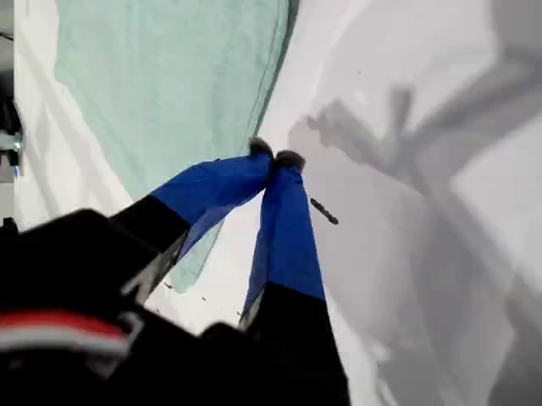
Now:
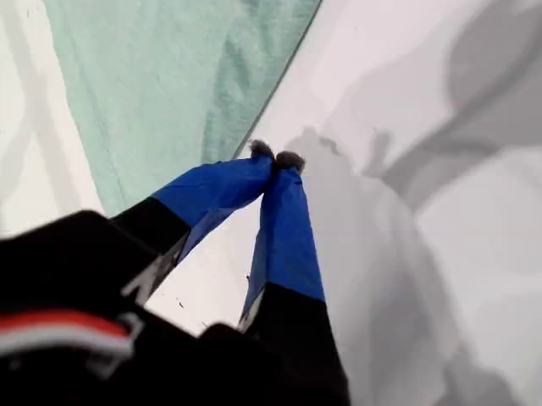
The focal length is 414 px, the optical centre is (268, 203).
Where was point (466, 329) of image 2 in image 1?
[515, 250]
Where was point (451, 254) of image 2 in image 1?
[471, 169]
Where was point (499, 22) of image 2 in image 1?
out of view
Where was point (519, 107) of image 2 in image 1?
out of view
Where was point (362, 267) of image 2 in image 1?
[386, 220]
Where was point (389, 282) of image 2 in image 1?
[416, 225]
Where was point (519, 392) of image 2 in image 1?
out of view
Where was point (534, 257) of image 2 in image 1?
out of view
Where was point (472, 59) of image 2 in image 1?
out of view
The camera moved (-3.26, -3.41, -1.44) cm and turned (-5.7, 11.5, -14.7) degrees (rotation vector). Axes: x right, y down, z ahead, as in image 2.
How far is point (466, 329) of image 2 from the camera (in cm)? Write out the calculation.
Same point in image 1: (515, 250)
Lens distortion: small
Without the rotation = (515, 250) rotated by (5.7, -11.5, 14.7) degrees = (399, 252)
Shift in y = 252 - 329 = -77 px
Pixels from centre = 252 - 203 = 49 px
Depth = (focal length × move down - pixels from centre × move ahead) / shift = (414 × (-3.41) - 49 × (-1.44)) / (-77) = (-1411.74 - (-70.56)) / (-77) = -1341.18 / (-77) = 17.4 cm
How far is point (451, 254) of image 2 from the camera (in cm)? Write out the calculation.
Same point in image 1: (471, 169)
Lens distortion: small
Without the rotation = (471, 169) rotated by (5.7, -11.5, 14.7) degrees = (385, 171)
Shift in y = 171 - 254 = -83 px
Pixels from centre = 171 - 203 = -32 px
Depth = (focal length × move down - pixels from centre × move ahead) / shift = (414 × (-3.41) - (-32) × (-1.44)) / (-83) = (-1411.74 - 46.08) / (-83) = -1457.82 / (-83) = 17.6 cm
